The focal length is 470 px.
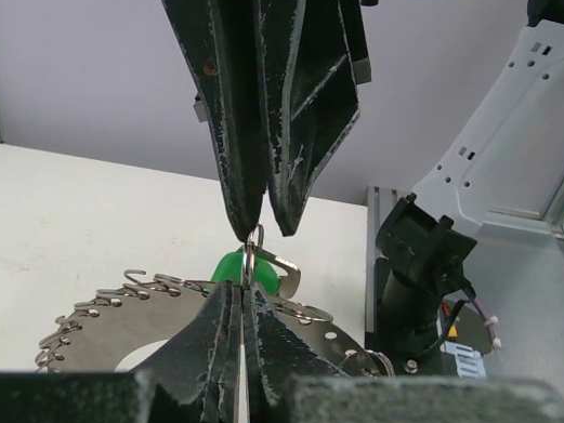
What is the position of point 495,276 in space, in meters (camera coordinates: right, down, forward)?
(0.291, 0.090, 0.659)

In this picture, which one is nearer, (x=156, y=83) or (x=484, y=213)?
(x=484, y=213)

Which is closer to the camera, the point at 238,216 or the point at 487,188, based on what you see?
the point at 238,216

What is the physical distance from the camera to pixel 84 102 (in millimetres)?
834

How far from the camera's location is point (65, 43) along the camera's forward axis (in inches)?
30.97

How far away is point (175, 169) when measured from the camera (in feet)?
2.86

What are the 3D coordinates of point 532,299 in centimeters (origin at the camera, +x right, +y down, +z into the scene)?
(32.1, 11.4, 62.2)

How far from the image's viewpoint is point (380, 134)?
2.558ft

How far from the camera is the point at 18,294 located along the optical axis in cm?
51.0

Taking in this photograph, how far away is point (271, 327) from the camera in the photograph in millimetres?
101

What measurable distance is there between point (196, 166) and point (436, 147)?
16.28 inches

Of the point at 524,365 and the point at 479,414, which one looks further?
the point at 524,365

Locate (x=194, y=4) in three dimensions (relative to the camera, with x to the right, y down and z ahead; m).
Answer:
(-0.028, -0.067, 0.153)

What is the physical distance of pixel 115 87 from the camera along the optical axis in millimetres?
811

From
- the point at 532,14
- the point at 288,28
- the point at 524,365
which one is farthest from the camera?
the point at 524,365

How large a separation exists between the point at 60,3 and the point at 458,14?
2.013 feet

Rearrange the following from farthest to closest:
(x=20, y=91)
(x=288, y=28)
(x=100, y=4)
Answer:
(x=20, y=91) → (x=100, y=4) → (x=288, y=28)

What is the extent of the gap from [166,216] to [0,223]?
0.23 meters

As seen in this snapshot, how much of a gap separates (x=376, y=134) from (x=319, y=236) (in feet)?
0.69

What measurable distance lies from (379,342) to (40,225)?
470mm

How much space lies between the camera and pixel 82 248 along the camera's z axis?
0.59 m

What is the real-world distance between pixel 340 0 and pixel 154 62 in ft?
2.19

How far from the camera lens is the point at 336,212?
2.438 ft
